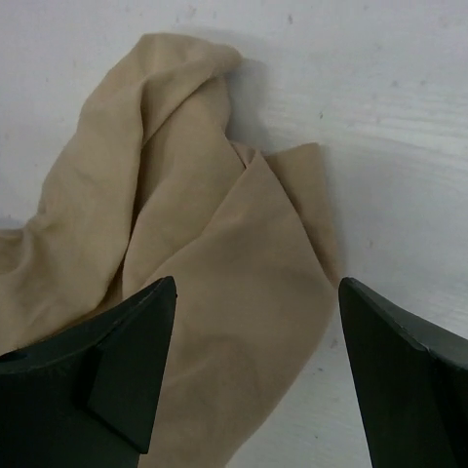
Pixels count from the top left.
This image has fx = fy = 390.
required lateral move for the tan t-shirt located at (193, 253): left
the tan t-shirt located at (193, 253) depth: 8.3 inches
